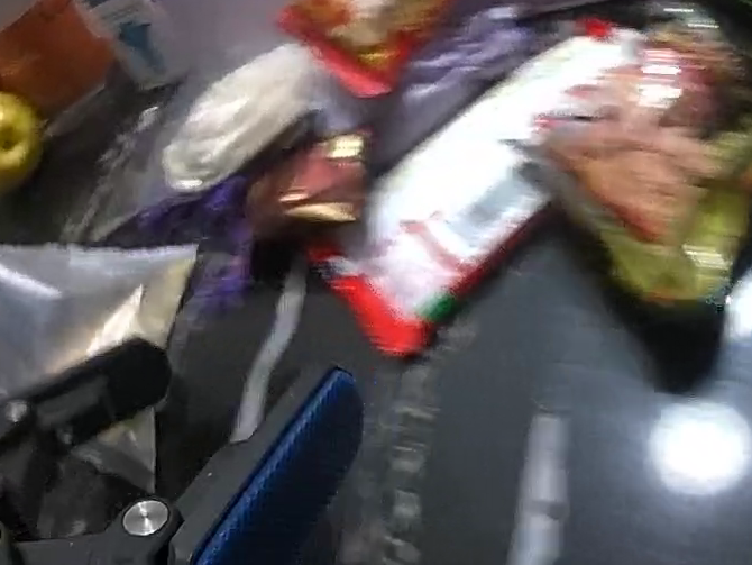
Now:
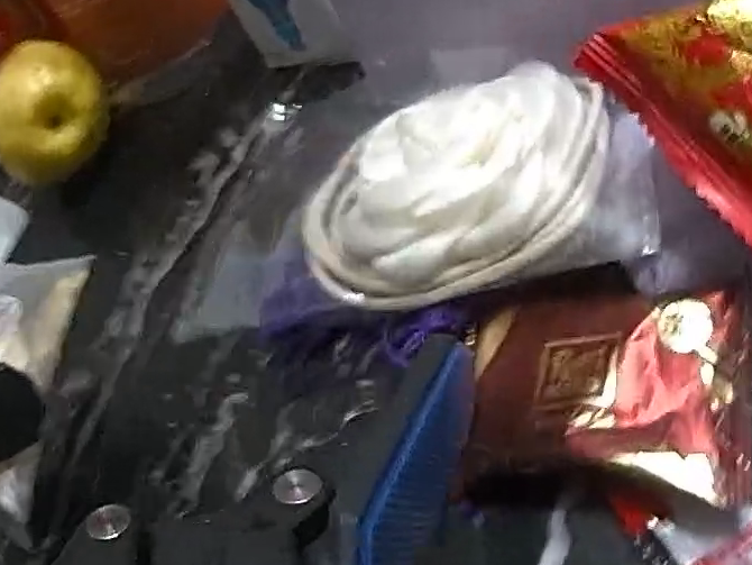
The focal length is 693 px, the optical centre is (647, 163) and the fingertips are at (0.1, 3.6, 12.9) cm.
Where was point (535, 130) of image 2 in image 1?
[276, 72]
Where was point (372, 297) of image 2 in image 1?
[200, 181]
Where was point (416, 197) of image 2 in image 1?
[216, 121]
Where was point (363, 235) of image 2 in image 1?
[190, 149]
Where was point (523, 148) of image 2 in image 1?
[269, 82]
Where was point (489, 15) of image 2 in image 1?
[258, 19]
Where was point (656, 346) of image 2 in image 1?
[322, 158]
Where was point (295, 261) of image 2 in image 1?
[160, 180]
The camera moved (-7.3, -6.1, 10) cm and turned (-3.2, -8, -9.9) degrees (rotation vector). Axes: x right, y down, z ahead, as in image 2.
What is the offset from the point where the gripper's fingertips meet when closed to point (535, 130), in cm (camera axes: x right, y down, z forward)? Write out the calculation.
Same point in image 1: (276, 72)
Lens distortion: too large to triangulate
Estimated depth ≈ 14.5 cm
Right of the camera = (x - centre x) · depth / focal length = (535 - 647) · 14.5 / 693 = -2.3 cm
Down from the camera = (y - centre y) · depth / focal length = (130 - 163) · 14.5 / 693 = -0.7 cm
Offset = (right, down, depth) - fingertips = (-2.3, -0.7, 14.5) - (0.1, 3.6, 12.9) = (-2.4, -4.3, 1.6) cm
Between the fingers? no
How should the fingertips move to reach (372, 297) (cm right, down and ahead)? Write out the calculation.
Same point in image 1: (200, 181)
Lens distortion: too large to triangulate
Estimated depth ≈ 14.1 cm
Right of the camera ≈ -6.0 cm
Down from the camera ≈ 2.9 cm
Offset = (right, down, depth) - fingertips = (-6.0, 2.9, 14.1) - (0.1, 3.6, 12.9) = (-6.1, -0.7, 1.2) cm
Between the fingers? no
